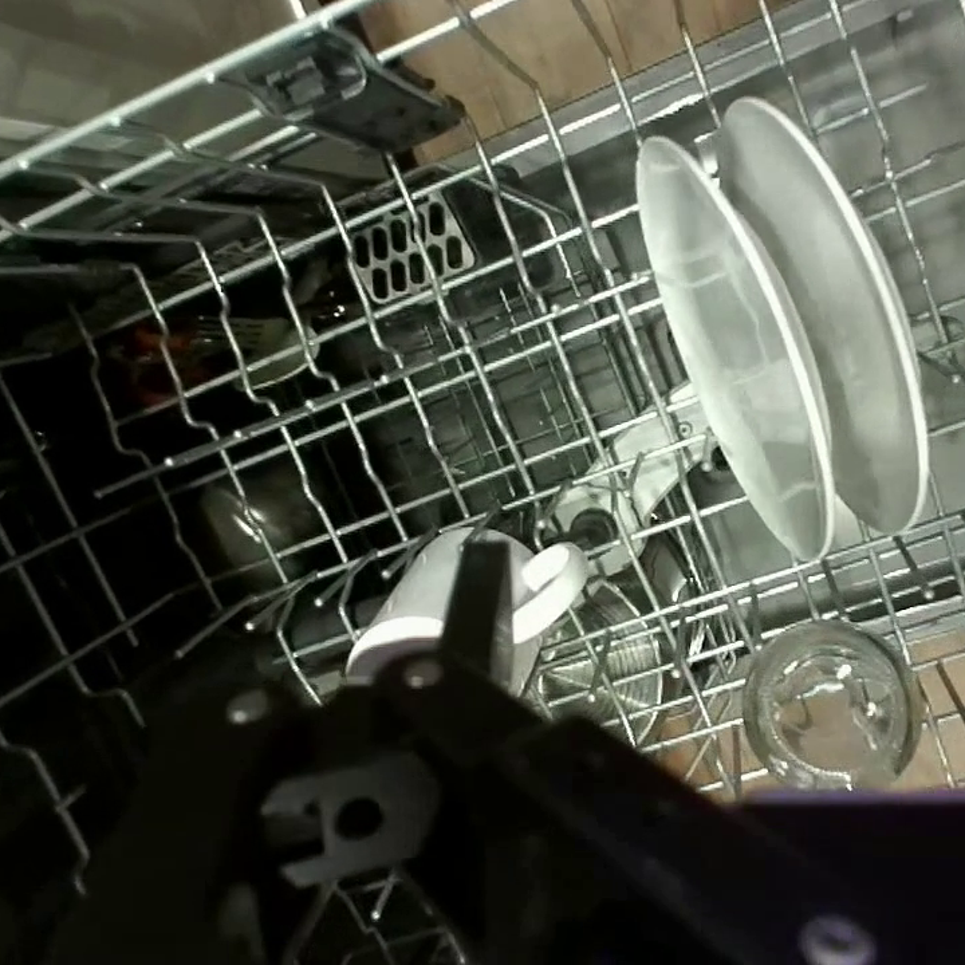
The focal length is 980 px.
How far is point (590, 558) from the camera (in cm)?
53.7
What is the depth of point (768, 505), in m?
0.495
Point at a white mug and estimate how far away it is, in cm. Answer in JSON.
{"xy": [548, 574], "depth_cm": 50.4}
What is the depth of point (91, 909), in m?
0.081
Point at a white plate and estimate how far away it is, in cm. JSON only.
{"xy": [763, 426], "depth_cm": 48.9}
